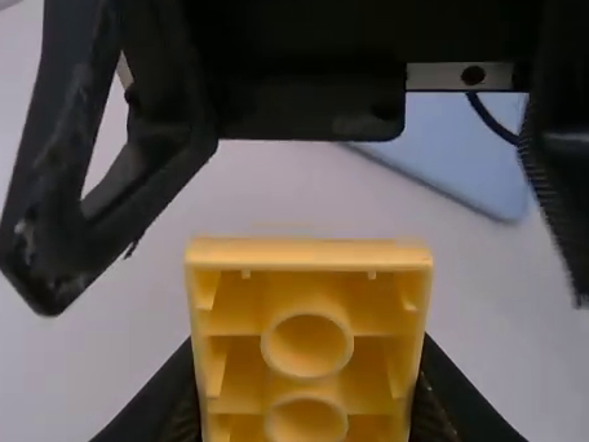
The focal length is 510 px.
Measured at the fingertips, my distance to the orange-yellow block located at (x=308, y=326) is 2.2 cm.
